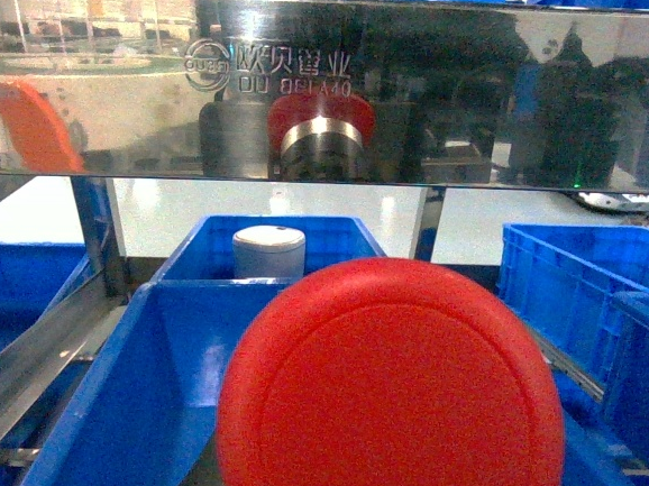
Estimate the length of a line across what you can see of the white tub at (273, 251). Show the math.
Physical size ≈ 13.4 cm
Endpoints: (234, 251), (304, 251)
Size in pixels = 304 - 234 = 70 px
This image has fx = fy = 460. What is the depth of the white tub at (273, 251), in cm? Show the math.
Distance = focal length × physical size / size in pixels = 460 × 13.4 / 70 = 88.1 cm
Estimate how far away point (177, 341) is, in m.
0.552
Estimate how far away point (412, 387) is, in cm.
6.1
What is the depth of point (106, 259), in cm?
92.1
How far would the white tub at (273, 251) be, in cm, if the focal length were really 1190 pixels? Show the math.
Distance = focal length × physical size / size in pixels = 1190 × 13.4 / 70 = 227.8 cm
